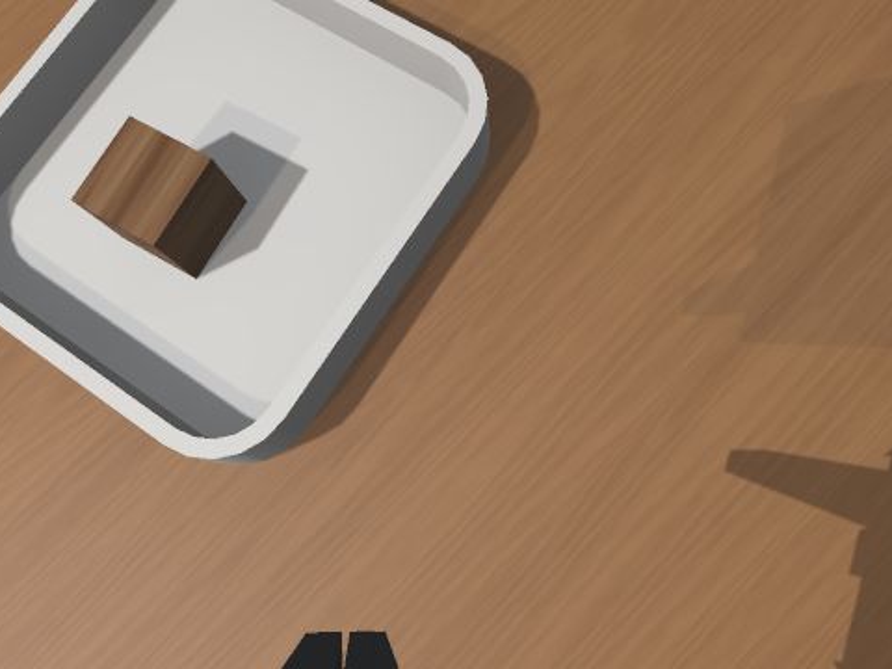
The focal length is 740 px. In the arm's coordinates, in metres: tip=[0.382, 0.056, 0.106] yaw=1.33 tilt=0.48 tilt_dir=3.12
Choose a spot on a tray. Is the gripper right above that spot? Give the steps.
Tray: at (301, 236)
Where the gripper would land: (435, 579)
Offset right in the picture ≈ -0.039 m
Offset up in the picture ≈ 0.101 m
Picture right, in the arm's axes = (cos(yaw), sin(yaw)) = (cos(1.33), sin(1.33)) = (0.238, 0.971)
Picture up, in the arm's axes = (-sin(yaw), cos(yaw)) = (-0.971, 0.238)
Move = offset right × picture right + offset up × picture up = -0.039 × (0.238, 0.971) + 0.101 × (-0.971, 0.238) = (-0.107, -0.014) m
New position = tip + move = (0.382, 0.056) + (-0.107, -0.014) = (0.275, 0.042) m
Length of the move = √((-0.107)² + (-0.014)²) = 0.108 m
Lined up (within 0.02 m)? 0.108 ≥ 0.02, so no
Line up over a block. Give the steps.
Block: at (160, 196)
Where the gripper would land: (435, 579)
Offset right in the picture ≈ -0.071 m
Offset up in the picture ≈ 0.103 m
Picture right, in the arm's axes = (cos(yaw), sin(yaw)) = (cos(1.33), sin(1.33)) = (0.238, 0.971)
Picture up, in the arm's axes = (-sin(yaw), cos(yaw)) = (-0.971, 0.238)
Move = offset right × picture right + offset up × picture up = -0.071 × (0.238, 0.971) + 0.103 × (-0.971, 0.238) = (-0.117, -0.044) m
New position = tip + move = (0.382, 0.056) + (-0.117, -0.044) = (0.265, 0.012) m
Length of the move = √((-0.117)² + (-0.044)²) = 0.125 m
Lined up to begin with (within 0.02 m)? 0.125 ≥ 0.02, so no
